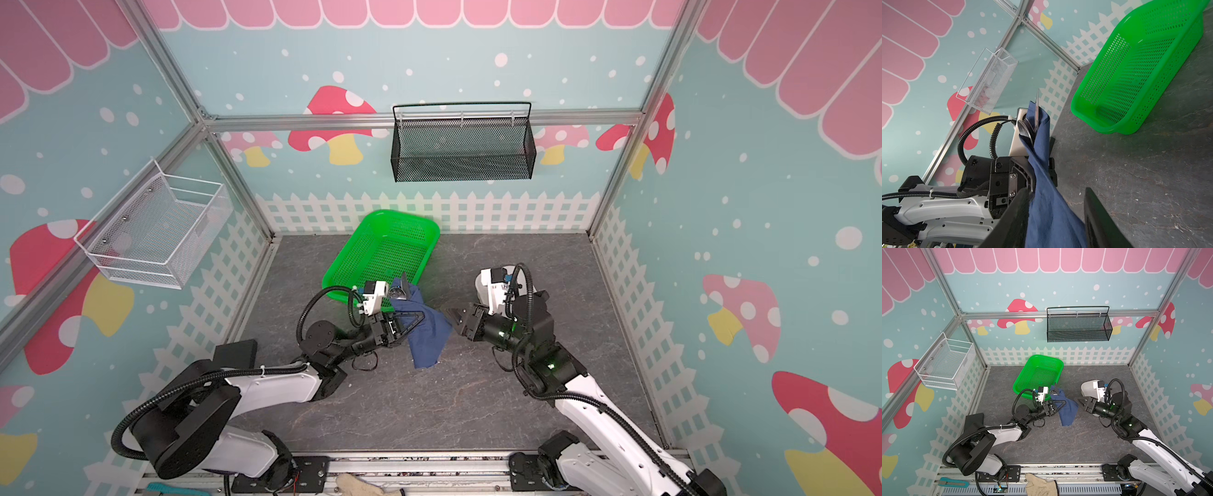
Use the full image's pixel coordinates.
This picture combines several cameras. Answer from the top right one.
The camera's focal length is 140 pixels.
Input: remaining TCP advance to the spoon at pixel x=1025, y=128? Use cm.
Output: 10.0cm
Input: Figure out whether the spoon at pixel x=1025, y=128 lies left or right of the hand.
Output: left
